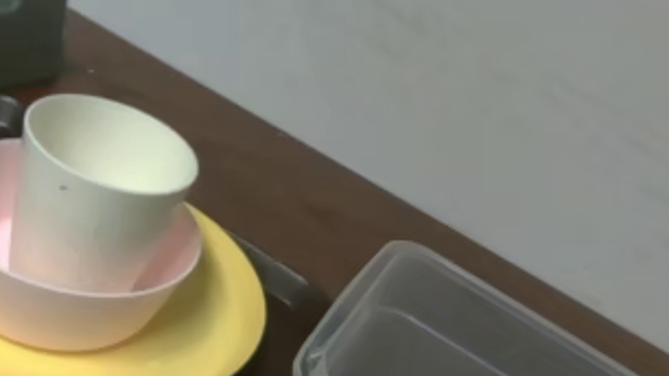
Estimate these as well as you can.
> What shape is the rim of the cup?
The rim of the cup is round.
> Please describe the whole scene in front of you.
A pale cup sits tilted inside a pink bowl, which rests on a yellow plate on a dark brown surface. A clear plastic container is at the lower right, and a dark object is partly visible in the upper left corner. A plain, light grey area fills the upper right.
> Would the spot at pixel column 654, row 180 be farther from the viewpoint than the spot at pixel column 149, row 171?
Yep
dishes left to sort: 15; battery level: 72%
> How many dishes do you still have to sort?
I still have 15 dishes to sort.
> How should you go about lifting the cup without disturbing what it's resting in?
I should grip the cup gently by its rim and lift it slowly straight up so the bowl beneath stays put.
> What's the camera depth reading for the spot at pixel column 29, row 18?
About 494 millimeters
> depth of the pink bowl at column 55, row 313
About 287 millimeters
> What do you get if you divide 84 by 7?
Dividing 84 by 7 gives 12.
